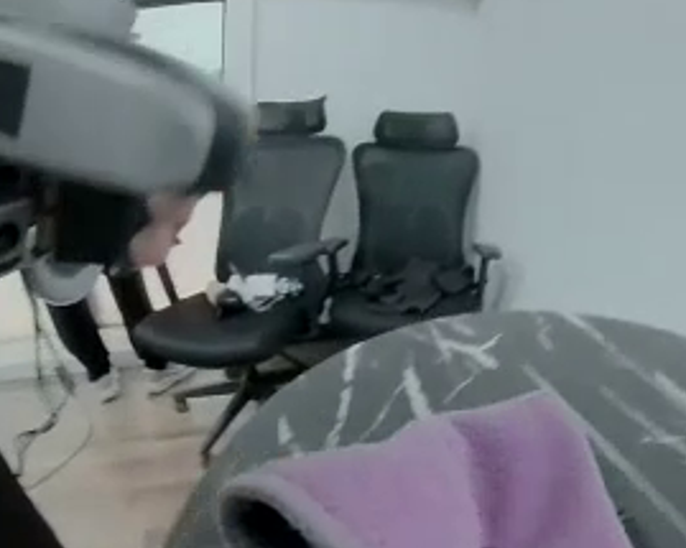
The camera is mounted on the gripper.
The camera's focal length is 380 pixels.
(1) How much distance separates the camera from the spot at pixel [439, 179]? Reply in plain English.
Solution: The depth at the spot at pixel [439, 179] is 1.53 metres.
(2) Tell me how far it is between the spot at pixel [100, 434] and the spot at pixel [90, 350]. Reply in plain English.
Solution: Measured in 3D, the distance from the spot at pixel [100, 434] to the spot at pixel [90, 350] is 0.38 metres.
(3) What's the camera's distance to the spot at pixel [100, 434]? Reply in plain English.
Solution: The range from the camera to the spot at pixel [100, 434] is 1.42 metres.
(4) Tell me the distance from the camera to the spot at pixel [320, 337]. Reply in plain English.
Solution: The camera is separated from the spot at pixel [320, 337] by 1.29 metres.
